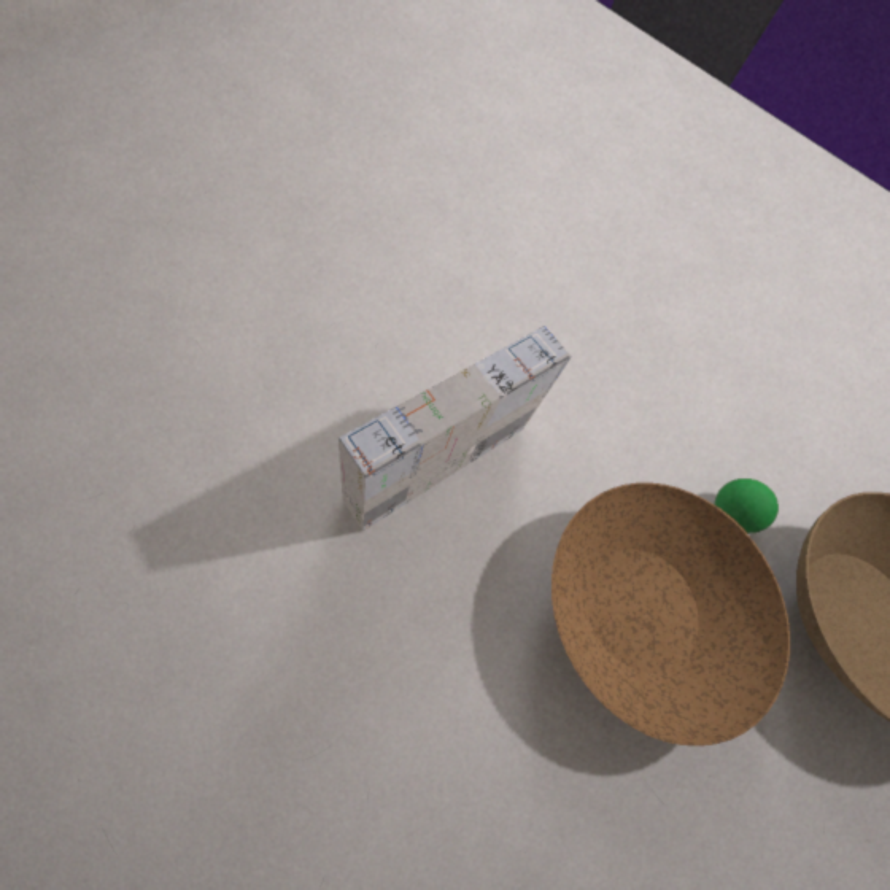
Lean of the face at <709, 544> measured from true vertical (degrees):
47°
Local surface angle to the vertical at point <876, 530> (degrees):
39°
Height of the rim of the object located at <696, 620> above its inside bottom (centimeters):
3.8 centimetres
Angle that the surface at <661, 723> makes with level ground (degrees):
49°
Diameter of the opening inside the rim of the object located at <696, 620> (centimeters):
16.1 centimetres
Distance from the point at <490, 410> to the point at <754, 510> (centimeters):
22.1 centimetres
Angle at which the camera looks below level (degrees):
64°
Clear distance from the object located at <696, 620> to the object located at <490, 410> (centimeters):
7.6 centimetres
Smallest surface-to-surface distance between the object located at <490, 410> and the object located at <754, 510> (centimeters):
15.8 centimetres
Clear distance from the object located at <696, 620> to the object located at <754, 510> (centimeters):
2.0 centimetres
